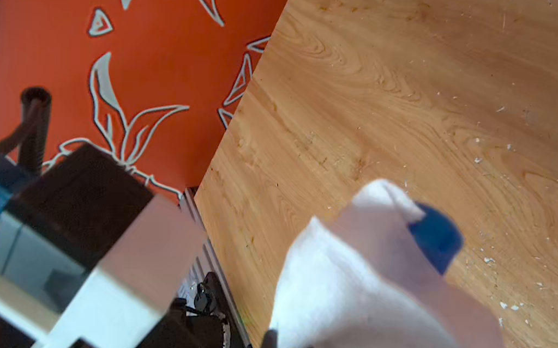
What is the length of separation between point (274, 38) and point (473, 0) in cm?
36.0

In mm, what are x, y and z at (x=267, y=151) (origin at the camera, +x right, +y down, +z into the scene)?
(-18, -38, 597)

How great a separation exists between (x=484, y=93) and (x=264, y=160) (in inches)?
13.56

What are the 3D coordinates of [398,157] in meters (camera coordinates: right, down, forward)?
(0.131, -0.019, 0.398)

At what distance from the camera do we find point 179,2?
2.011 ft

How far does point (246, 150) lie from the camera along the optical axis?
0.649 meters

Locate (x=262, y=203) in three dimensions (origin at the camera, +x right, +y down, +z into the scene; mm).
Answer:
(-25, 40, 580)

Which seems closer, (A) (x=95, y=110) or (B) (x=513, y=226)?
(B) (x=513, y=226)

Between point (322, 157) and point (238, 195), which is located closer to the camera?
point (322, 157)

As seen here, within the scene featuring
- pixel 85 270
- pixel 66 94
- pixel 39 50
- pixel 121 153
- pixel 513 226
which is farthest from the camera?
pixel 121 153

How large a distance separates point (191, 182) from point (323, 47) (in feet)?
1.412

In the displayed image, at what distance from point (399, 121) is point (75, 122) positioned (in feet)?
1.796

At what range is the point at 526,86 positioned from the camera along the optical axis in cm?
30.8

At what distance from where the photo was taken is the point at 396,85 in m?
0.415

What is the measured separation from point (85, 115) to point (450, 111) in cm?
58.7

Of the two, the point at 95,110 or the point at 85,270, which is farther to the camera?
the point at 95,110

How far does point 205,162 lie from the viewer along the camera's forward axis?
80.5 centimetres

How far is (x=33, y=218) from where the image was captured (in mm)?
95

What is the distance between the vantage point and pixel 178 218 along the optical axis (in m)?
0.113

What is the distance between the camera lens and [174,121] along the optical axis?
28.50 inches

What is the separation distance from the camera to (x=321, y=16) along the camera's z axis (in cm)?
54.9

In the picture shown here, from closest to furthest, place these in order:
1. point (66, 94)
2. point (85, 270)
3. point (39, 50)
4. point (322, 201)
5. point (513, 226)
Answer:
1. point (85, 270)
2. point (513, 226)
3. point (322, 201)
4. point (39, 50)
5. point (66, 94)

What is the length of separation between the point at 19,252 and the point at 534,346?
32.9 centimetres
